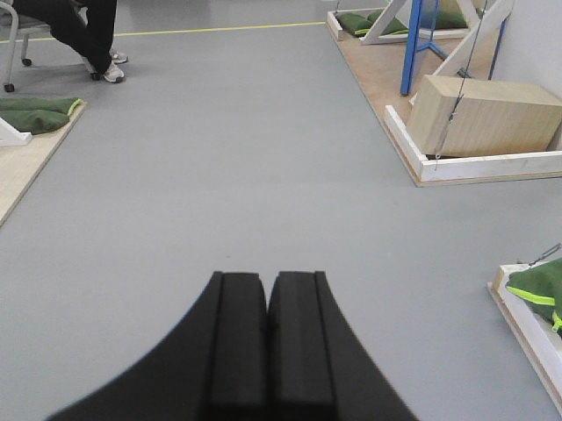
- How far away does the point at (371, 323) sit from the point where this was shot?
- Its depth is about 1.18 m.
- How far away does the point at (307, 72) sit from the point where this was shot?
- Its depth is about 2.77 m.
- How far away does the point at (43, 327) sit from the point where this was shot?
- Its depth is about 1.23 m.
- How far away does the point at (558, 74) sit from the point where this was shot?
- Its depth is about 1.67 m.
- How far away does the point at (450, 215) sit from the point where this was shot?
- Its depth is about 1.54 m.
- How far away does the point at (363, 236) sit from the point where this was shot?
- Its depth is about 1.47 m.
